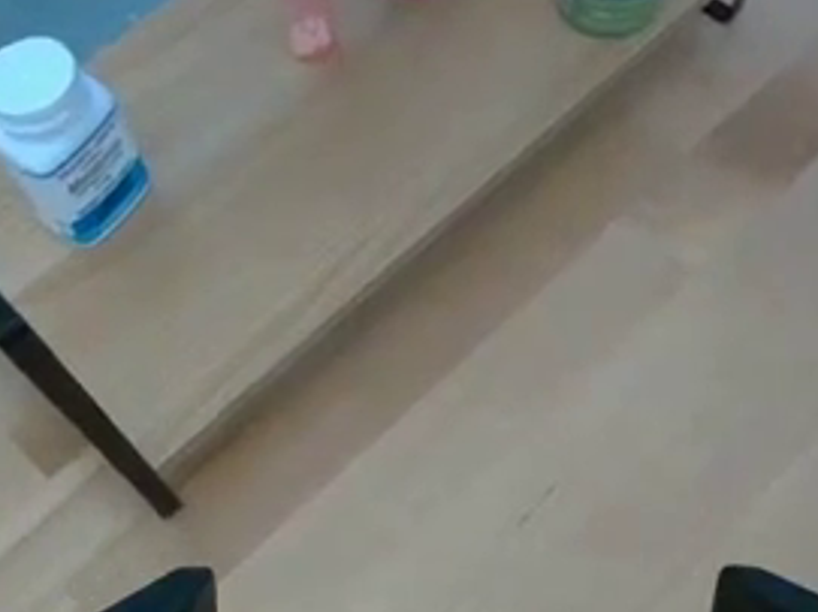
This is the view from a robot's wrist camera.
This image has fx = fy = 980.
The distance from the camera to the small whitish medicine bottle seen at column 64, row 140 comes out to 0.39 m.
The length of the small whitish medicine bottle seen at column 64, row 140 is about 0.09 m.
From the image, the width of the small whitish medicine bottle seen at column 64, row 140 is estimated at 0.05 m.
